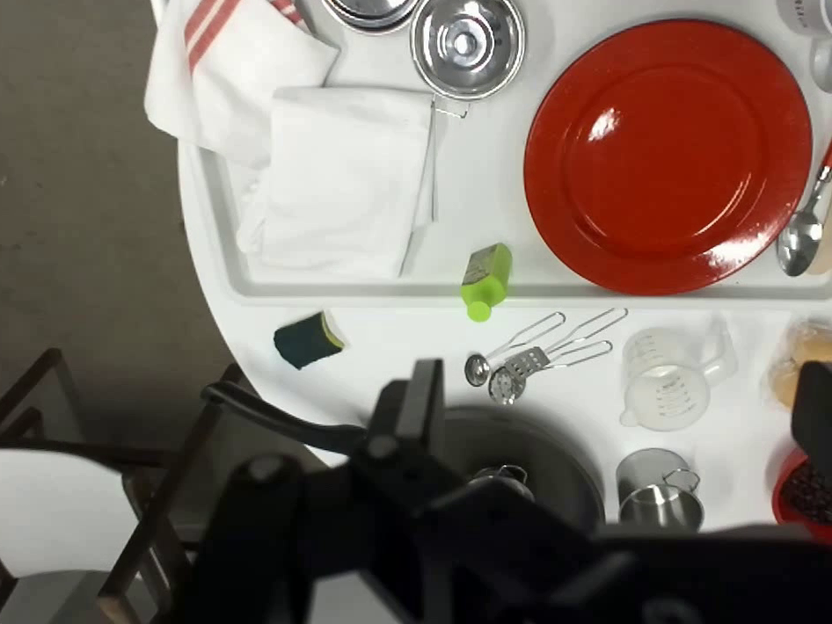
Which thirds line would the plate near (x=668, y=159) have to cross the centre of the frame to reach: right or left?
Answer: left
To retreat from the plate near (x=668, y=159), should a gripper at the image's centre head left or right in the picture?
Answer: left
